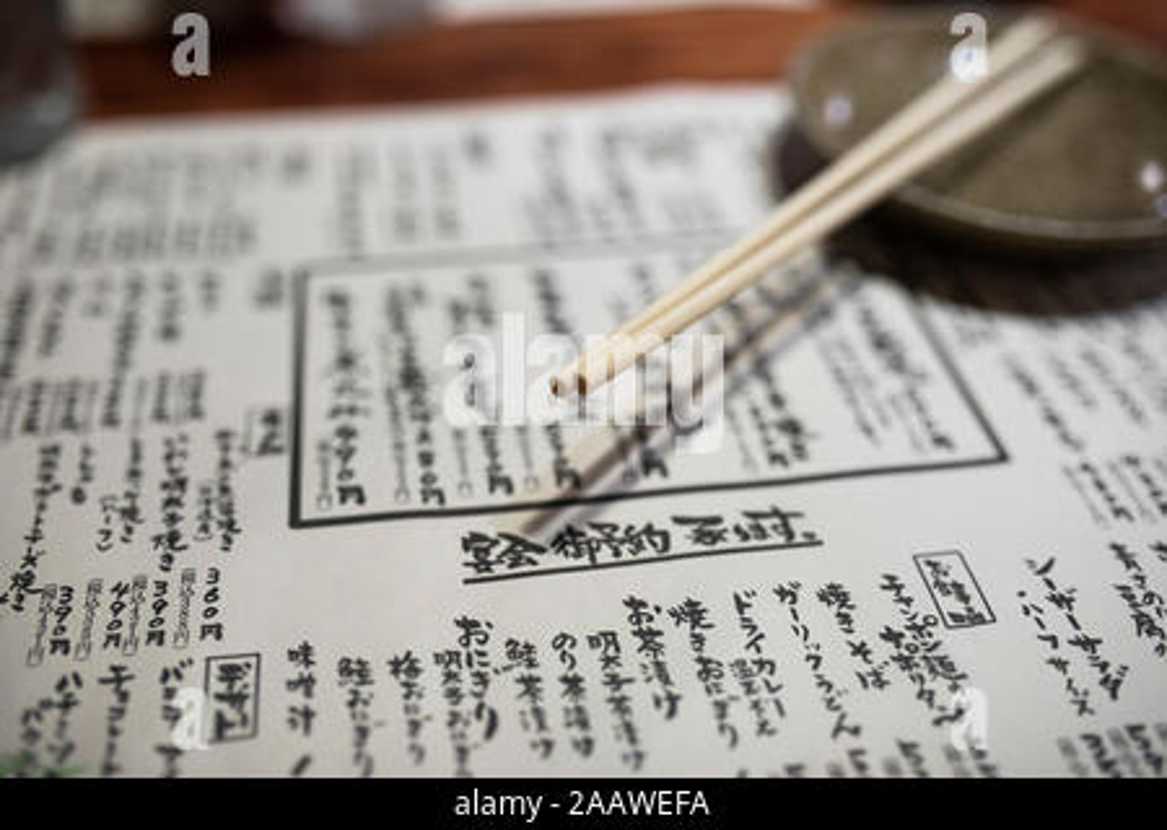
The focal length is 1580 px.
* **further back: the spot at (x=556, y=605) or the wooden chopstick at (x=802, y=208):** the wooden chopstick at (x=802, y=208)
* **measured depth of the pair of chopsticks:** 15.6 in
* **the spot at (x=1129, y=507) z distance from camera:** 14.1 in
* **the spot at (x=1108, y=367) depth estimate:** 15.4 in
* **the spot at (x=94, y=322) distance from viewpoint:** 15.5 in
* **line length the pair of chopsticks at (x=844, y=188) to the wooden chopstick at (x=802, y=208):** 0.7 in
